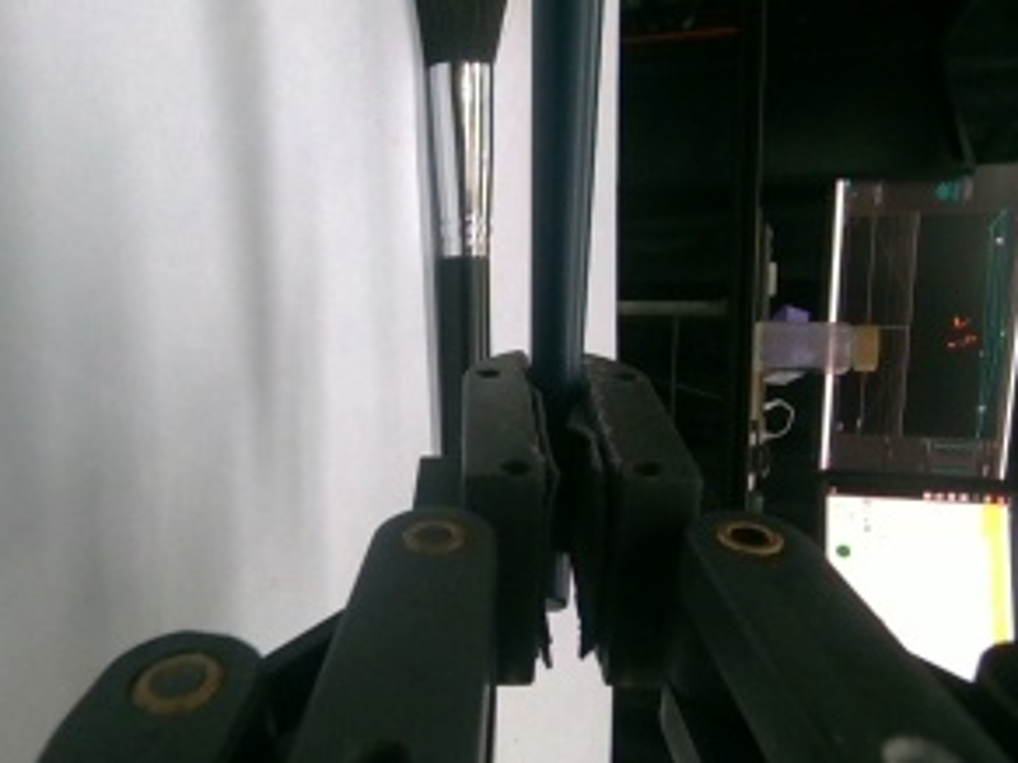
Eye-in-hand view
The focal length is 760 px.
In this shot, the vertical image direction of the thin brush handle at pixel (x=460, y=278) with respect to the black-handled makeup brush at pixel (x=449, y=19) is down.
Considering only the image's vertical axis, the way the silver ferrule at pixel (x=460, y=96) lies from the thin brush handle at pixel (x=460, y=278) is up.
